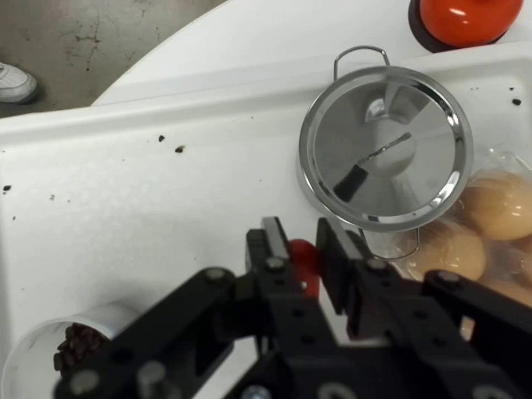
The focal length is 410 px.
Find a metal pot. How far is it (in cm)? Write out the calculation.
Position in the image: (386, 144)
Edges: (317, 97), (452, 204)
Span in the image = sqrt((452 - 317)^2 + (204 - 97)^2) = 172 px
Physical span ≈ 9.8 cm
Depth = focal length * physical span / span in the image = 410 * 9.8 / 172 = 23.4 cm
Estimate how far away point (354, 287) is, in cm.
13.5
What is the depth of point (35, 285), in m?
0.333
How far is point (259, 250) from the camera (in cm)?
14.9
